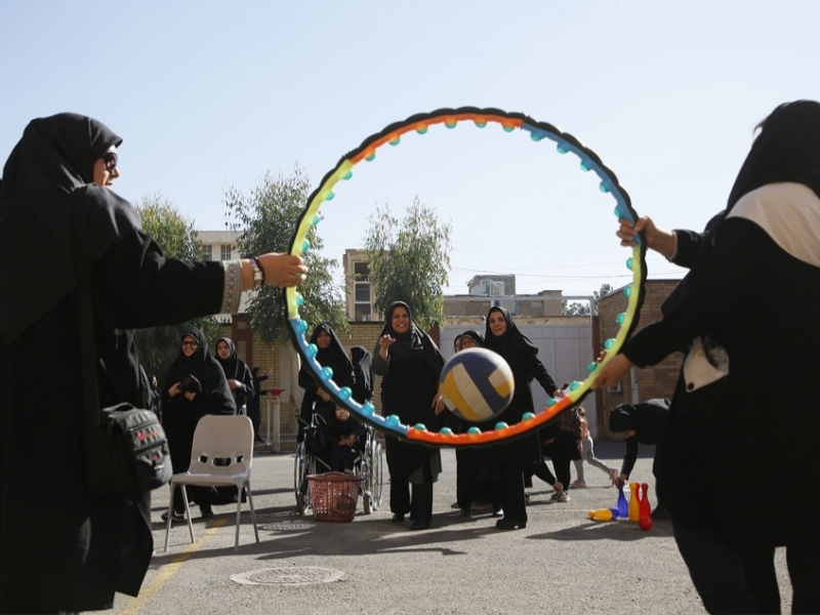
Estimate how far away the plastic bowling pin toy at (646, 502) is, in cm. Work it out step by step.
Edge pixels: (645, 482), (645, 516)
Physical size ≈ 36.7 cm
Size in the image = 516 - 482 = 34 px
Focal length ≈ 950 px
Distance = focal length · physical size / size in the image = 950 · 36.7 / 34 = 1025.4 cm
